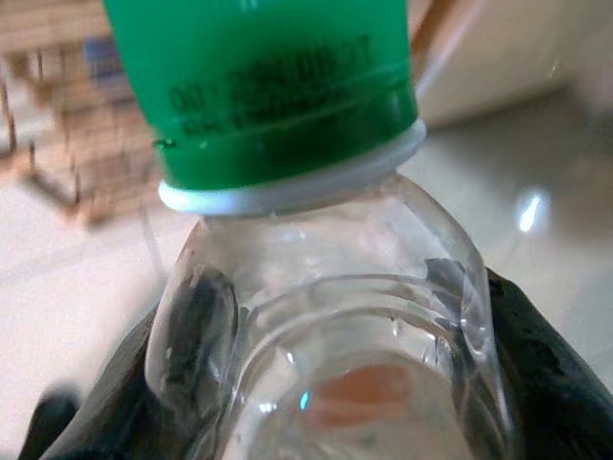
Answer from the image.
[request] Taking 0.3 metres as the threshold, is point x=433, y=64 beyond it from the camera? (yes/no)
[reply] Yes
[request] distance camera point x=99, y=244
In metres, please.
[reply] 0.694
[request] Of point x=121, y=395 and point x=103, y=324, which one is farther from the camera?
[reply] point x=103, y=324
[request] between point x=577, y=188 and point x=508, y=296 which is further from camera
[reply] point x=577, y=188
